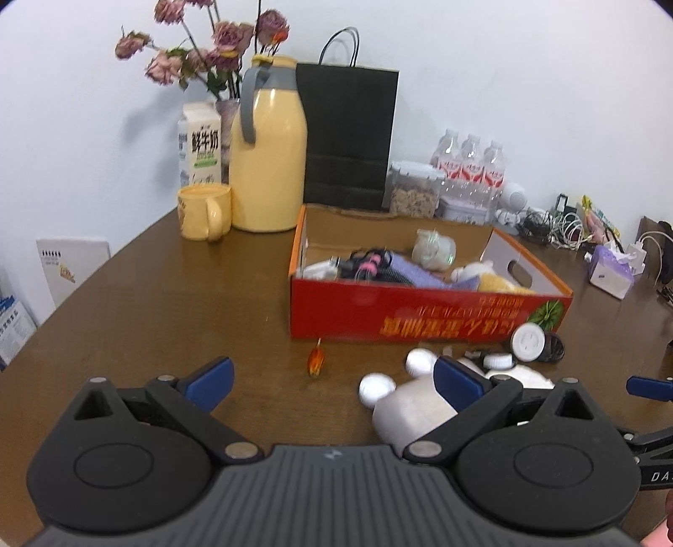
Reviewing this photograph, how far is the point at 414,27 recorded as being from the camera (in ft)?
1.785

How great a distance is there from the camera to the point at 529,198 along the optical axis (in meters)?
0.748

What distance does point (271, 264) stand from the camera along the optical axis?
436mm

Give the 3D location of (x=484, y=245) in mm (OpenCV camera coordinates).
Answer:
(260, -62, 497)

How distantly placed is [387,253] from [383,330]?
0.099 metres

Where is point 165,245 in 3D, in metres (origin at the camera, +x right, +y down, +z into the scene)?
(-0.278, -0.059, 0.462)

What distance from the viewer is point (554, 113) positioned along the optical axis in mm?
619

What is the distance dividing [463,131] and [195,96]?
67.2 centimetres

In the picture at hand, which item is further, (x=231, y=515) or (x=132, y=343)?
(x=132, y=343)

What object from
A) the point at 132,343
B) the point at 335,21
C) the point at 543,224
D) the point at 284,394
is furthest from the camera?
the point at 543,224

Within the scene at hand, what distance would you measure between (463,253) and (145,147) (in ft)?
2.655

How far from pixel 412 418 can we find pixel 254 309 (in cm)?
21.6

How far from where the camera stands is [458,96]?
24.68 inches

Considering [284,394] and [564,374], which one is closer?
[284,394]

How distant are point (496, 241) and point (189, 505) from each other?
1.750ft

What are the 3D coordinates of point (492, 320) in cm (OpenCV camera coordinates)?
(16.5, 4.1, 29.6)

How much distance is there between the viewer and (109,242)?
0.805 m

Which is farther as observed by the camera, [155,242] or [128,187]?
[128,187]

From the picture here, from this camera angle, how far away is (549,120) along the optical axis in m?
0.632

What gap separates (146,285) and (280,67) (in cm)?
39.5

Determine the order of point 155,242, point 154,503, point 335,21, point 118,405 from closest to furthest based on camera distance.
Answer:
1. point 154,503
2. point 118,405
3. point 155,242
4. point 335,21

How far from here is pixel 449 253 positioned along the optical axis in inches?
16.98

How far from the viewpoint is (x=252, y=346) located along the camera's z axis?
28.6cm
